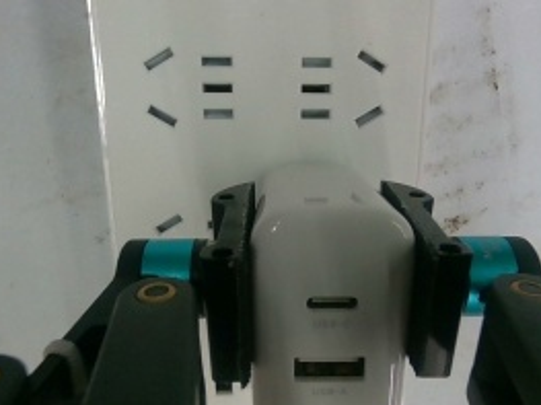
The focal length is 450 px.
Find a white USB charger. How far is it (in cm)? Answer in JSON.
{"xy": [326, 317], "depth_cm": 8.8}
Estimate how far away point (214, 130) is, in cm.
11.6
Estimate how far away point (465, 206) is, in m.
0.16
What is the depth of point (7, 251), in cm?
15.0
